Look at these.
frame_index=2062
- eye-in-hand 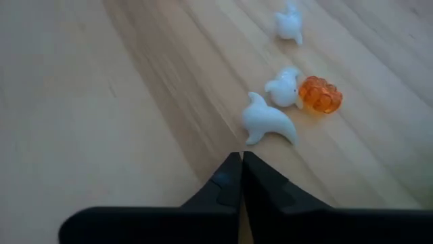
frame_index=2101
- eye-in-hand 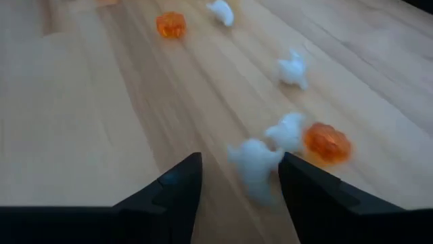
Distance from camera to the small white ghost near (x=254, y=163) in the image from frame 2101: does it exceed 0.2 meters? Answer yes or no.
no
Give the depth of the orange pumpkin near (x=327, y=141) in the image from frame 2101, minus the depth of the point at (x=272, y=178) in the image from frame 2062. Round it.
0.04 meters
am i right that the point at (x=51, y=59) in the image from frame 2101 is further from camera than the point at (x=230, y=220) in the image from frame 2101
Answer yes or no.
yes
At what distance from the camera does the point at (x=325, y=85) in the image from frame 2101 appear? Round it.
0.15 meters
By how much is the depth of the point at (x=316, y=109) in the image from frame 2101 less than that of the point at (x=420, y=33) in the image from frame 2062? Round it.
0.03 meters
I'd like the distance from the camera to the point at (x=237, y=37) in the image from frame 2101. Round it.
0.18 meters
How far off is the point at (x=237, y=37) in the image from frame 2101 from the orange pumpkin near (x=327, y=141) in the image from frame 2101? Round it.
0.11 meters
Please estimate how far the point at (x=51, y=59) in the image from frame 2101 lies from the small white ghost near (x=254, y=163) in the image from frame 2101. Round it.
0.16 meters
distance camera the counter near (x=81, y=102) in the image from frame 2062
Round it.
0.12 meters
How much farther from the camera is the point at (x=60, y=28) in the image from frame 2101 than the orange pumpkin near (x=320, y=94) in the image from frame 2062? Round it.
0.06 meters
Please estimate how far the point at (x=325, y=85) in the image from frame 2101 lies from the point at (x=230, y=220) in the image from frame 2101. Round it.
0.11 meters
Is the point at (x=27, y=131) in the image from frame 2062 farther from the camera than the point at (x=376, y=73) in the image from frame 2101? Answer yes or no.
no
